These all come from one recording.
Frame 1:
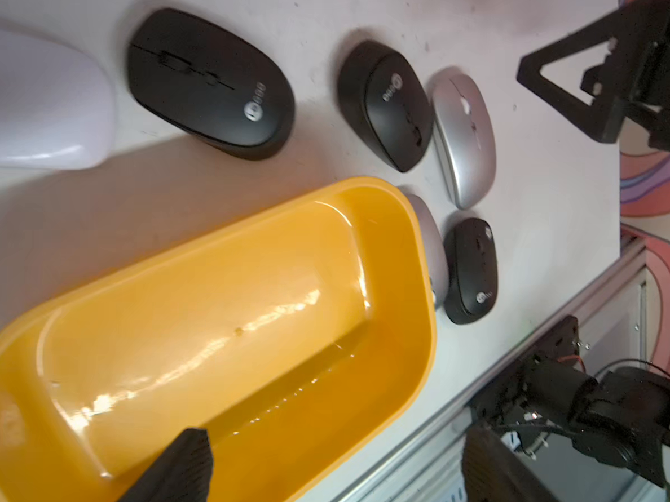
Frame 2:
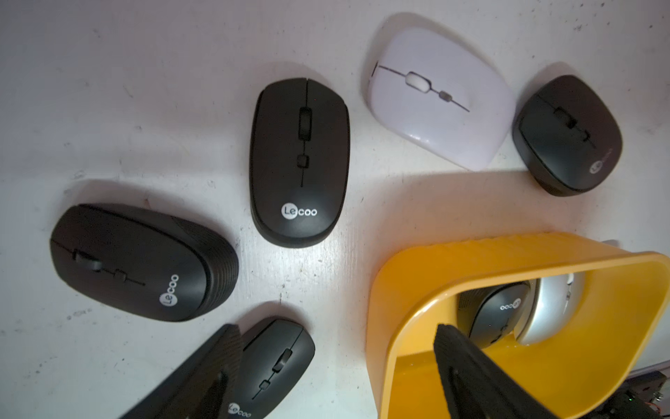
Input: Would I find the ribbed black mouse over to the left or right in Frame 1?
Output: right
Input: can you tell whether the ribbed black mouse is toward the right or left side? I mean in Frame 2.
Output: left
